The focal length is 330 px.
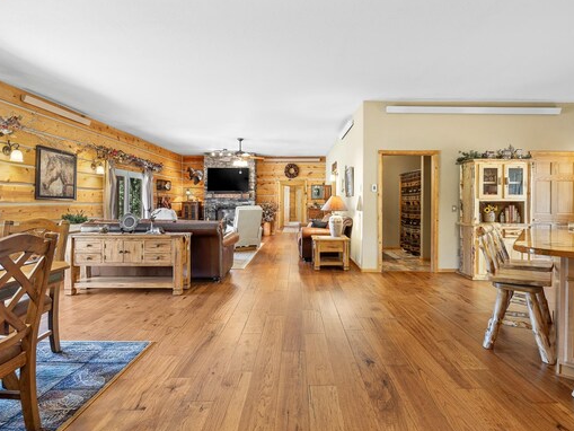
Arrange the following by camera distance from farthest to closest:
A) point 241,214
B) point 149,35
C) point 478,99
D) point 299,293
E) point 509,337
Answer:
point 241,214
point 478,99
point 299,293
point 149,35
point 509,337

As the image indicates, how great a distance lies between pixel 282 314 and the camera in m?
3.35

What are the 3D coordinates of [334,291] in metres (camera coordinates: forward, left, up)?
(4.19, -0.61, -0.97)

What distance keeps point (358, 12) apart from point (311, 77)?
1489 mm

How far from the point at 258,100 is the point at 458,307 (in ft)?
13.6

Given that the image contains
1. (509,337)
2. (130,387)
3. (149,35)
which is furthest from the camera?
(149,35)

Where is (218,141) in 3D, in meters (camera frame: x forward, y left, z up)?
(9.04, 1.88, 2.05)

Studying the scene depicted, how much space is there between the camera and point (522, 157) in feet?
15.8

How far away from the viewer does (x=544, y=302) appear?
236 cm

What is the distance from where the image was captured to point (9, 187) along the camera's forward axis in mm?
4813

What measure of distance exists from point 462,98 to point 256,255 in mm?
4757

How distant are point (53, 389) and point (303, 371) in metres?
1.54

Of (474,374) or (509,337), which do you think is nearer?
(474,374)

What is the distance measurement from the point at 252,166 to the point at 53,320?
9.18m

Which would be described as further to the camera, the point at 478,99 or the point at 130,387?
the point at 478,99

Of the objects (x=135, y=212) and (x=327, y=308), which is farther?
(x=135, y=212)

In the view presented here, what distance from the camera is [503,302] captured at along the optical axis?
2.48 m

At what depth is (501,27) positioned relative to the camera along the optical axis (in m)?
3.03

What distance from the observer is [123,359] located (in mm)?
2427

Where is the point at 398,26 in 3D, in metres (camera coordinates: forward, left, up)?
(3.04, -1.07, 1.80)

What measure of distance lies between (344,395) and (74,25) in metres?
3.91

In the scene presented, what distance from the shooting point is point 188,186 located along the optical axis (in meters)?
11.8

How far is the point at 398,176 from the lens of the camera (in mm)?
7877
